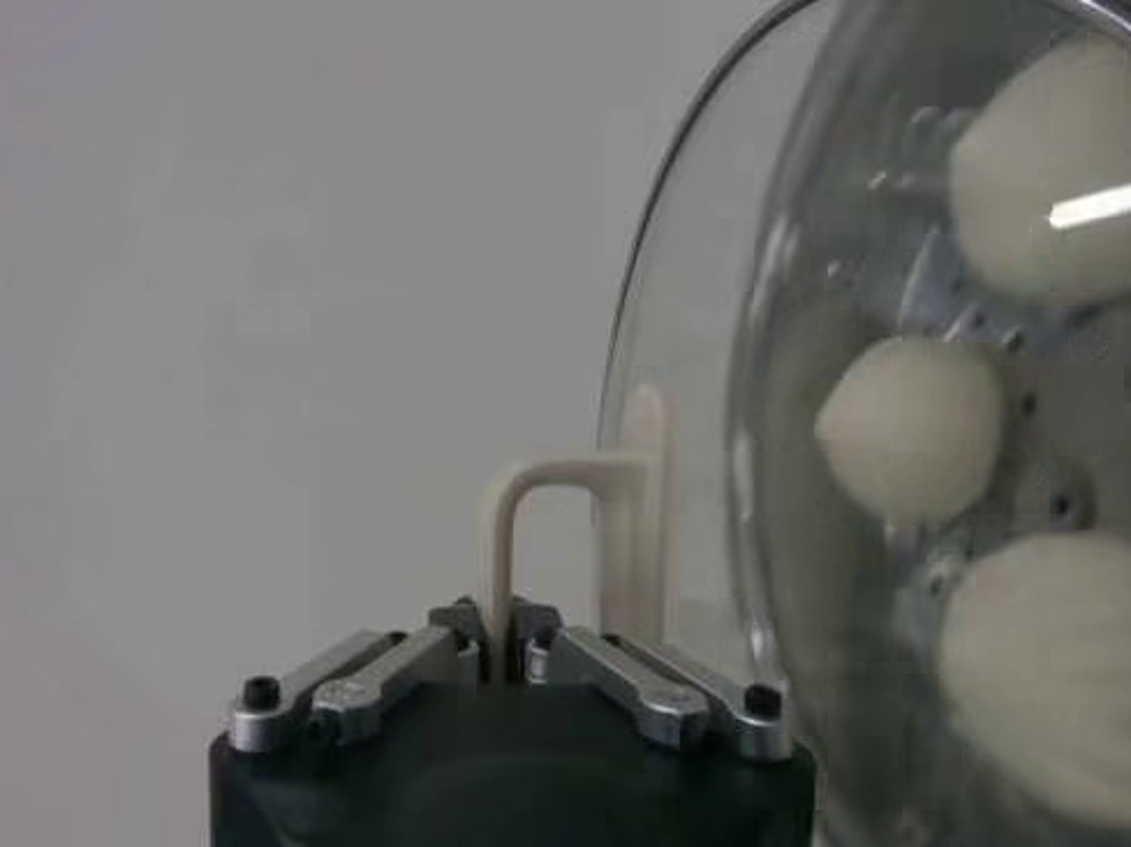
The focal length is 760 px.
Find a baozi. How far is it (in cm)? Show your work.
Location: (910, 422)
Edge pixels: (863, 504), (972, 352)
Size in pixels = √((972 − 863)² + (504 − 352)²) = 187 px
True size ≈ 6.7 cm
Distance from the camera = focal length × true size ÷ size in pixels = 760 × 6.7 ÷ 187 = 27.2 cm
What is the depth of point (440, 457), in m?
0.516
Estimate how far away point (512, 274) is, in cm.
51.7
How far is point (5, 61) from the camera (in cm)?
51.8
